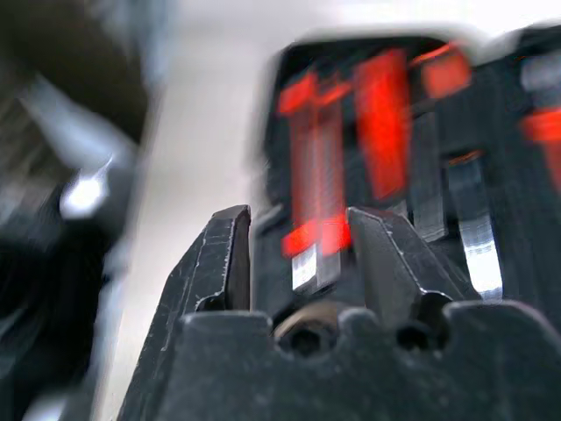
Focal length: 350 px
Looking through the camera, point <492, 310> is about 6.3 cm away.
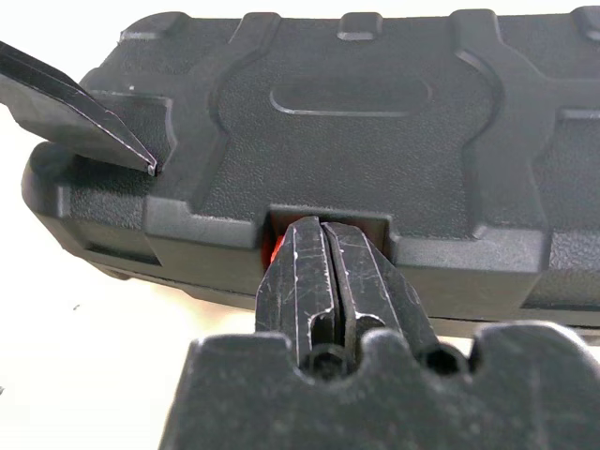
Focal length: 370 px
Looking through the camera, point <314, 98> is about 14.2 cm away.
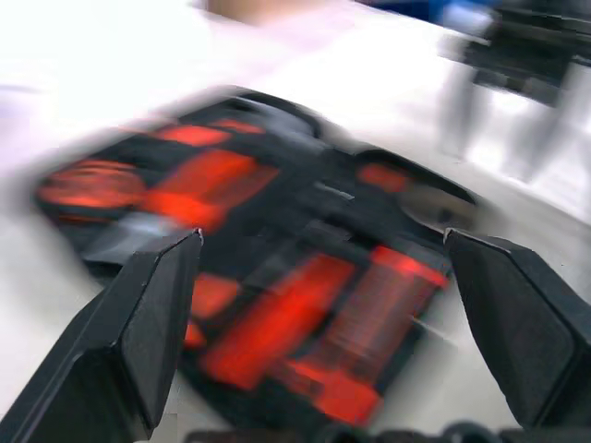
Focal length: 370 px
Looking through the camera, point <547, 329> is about 6.4 cm away.
